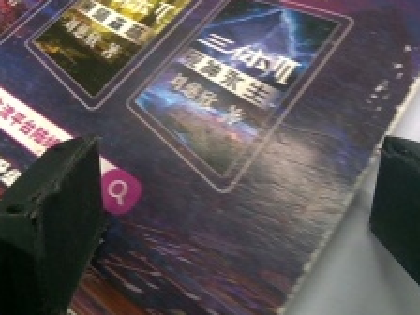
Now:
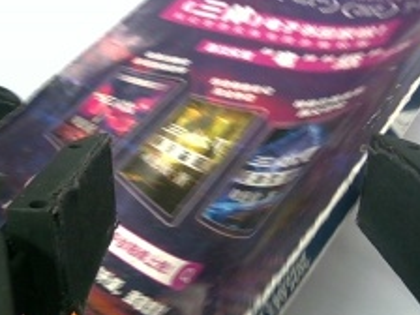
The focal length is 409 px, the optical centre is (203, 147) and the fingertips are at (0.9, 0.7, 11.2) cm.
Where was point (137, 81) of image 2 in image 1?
out of view
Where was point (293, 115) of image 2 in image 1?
out of view
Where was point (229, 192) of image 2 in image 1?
[172, 76]
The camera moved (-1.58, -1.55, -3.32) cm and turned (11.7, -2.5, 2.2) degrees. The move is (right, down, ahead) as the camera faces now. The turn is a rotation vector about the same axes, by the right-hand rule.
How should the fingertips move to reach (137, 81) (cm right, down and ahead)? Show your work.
Same point in image 1: out of view, so can't triangulate
Depth ≈ 21.5 cm
Right of the camera = (x - centre x) × depth / focal length = (137 - 203) × 21.5 / 409 = -3.5 cm
Down from the camera = (y - centre y) × depth / focal length = (81 - 147) × 21.5 / 409 = -3.5 cm
Offset = (right, down, depth) - fingertips = (-3.5, -3.5, 21.5) - (0.9, 0.7, 11.2) = (-4.4, -4.2, 10.3) cm
Is that point where the fingertips would close? no
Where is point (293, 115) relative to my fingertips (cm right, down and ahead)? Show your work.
Same point in image 1: out of view, so can't triangulate
Depth ≈ 18.3 cm
Right of the camera = (x - centre x) × depth / focal length = (293 - 203) × 18.3 / 409 = 4.0 cm
Down from the camera = (y - centre y) × depth / focal length = (115 - 147) × 18.3 / 409 = -1.4 cm
Offset = (right, down, depth) - fingertips = (4.0, -1.4, 18.3) - (0.9, 0.7, 11.2) = (3.1, -2.1, 7.1) cm
Is that point where the fingertips would close? no
